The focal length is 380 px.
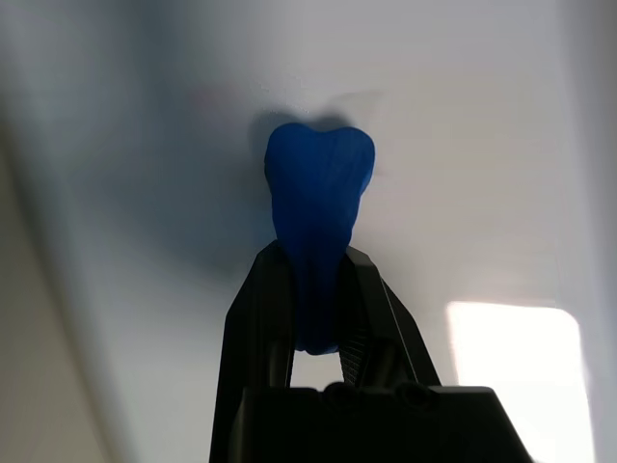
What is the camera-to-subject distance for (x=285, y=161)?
0.121m

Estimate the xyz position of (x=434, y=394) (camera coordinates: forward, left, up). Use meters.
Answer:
(0.065, -0.023, -0.028)

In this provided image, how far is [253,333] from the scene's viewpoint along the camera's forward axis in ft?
0.284

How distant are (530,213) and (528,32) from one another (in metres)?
0.072

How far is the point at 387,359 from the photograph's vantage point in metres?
0.090

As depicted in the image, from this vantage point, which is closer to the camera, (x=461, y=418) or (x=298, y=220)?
(x=461, y=418)

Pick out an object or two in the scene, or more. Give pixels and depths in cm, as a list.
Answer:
- eraser (318,206): 11.9 cm

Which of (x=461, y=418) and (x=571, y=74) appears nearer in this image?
(x=461, y=418)

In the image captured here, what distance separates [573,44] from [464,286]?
0.105m

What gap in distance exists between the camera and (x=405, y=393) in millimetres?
65

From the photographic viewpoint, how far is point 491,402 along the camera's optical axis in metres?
0.064

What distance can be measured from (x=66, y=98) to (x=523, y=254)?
200mm

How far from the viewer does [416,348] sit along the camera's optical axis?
8.8cm

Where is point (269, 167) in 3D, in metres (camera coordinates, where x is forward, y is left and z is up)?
(0.123, 0.011, 0.021)

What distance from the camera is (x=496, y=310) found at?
0.176 m

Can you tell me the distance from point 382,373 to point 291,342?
0.077ft

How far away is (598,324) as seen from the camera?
17.9 cm

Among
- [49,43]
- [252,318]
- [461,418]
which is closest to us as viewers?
[461,418]
